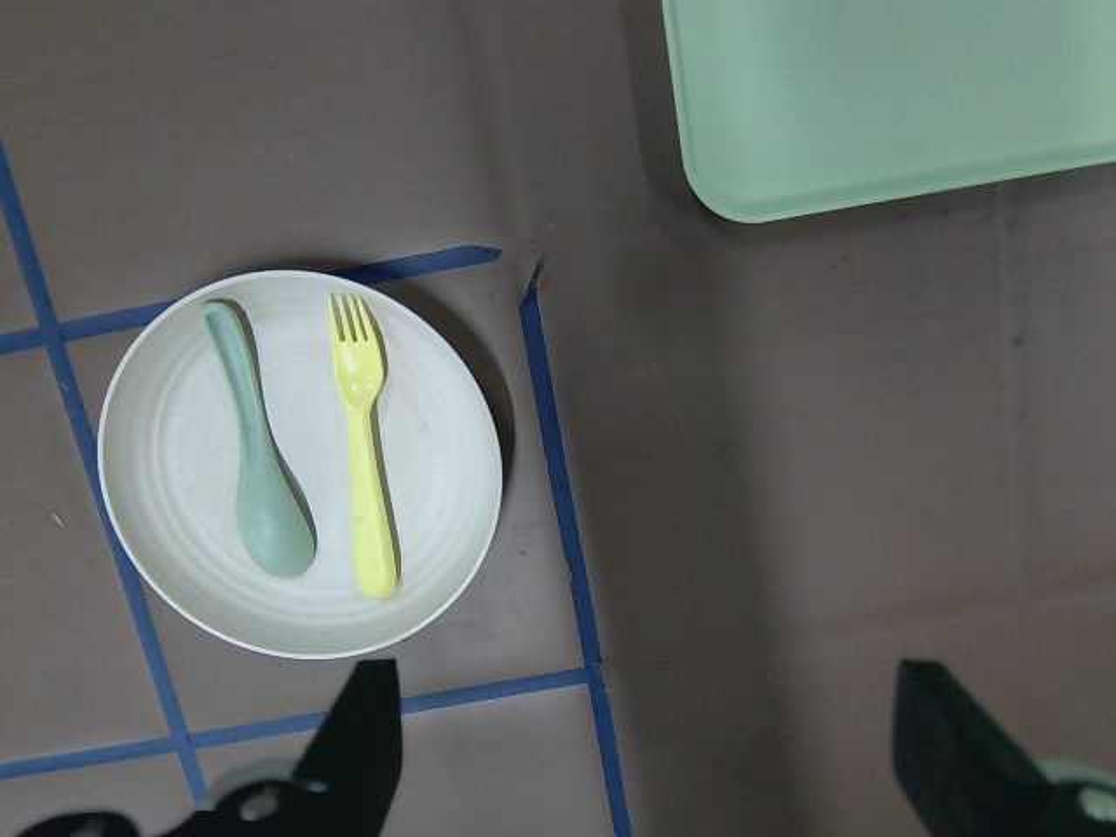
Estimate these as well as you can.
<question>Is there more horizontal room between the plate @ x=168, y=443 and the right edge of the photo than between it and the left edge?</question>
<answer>yes</answer>
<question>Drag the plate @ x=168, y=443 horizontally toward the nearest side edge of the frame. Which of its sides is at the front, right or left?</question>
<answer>left</answer>
